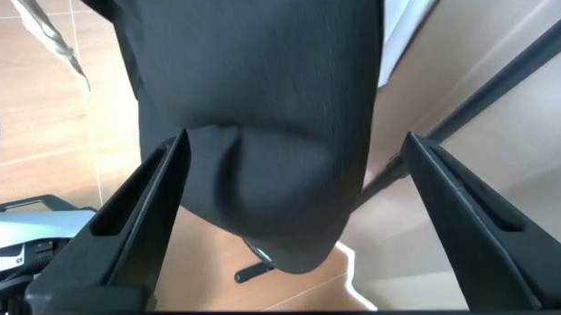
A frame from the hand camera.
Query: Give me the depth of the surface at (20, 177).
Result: About 40.7 in.
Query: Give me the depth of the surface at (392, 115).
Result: About 29.4 in.
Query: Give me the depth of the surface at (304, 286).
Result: About 42.8 in.
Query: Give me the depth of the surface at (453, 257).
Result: About 4.2 in.
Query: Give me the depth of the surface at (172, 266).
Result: About 39.8 in.
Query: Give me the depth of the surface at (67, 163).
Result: About 43.2 in.
